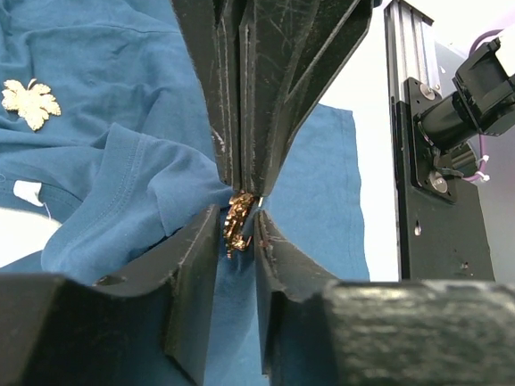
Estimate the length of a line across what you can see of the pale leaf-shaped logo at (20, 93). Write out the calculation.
Actual span ≈ 4.2 cm
Endpoints: (4, 81), (50, 115)
Apparent span = sqrt((50 - 4)^2 + (115 - 81)^2) = 57 px
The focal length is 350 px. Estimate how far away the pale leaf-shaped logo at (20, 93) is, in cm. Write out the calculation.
Distance = focal length * actual span / apparent span = 350 * 4.2 / 57 = 25.8 cm
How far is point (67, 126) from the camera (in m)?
0.272
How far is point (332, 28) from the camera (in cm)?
11.0
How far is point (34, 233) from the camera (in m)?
0.234
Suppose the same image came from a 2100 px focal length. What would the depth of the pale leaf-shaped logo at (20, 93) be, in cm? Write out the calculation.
Distance = focal length * actual span / apparent span = 2100 * 4.2 / 57 = 154.7 cm
